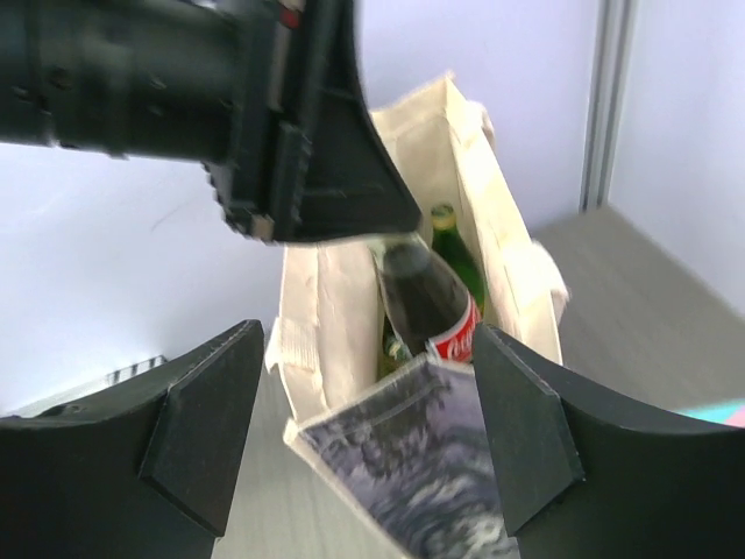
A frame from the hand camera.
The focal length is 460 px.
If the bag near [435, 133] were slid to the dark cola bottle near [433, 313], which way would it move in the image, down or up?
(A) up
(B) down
(B)
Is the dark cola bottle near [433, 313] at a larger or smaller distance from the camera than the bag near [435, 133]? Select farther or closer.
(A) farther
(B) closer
(B)
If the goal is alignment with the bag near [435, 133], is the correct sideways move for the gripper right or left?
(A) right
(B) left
(A)
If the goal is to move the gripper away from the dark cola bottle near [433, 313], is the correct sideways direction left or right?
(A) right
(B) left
(B)
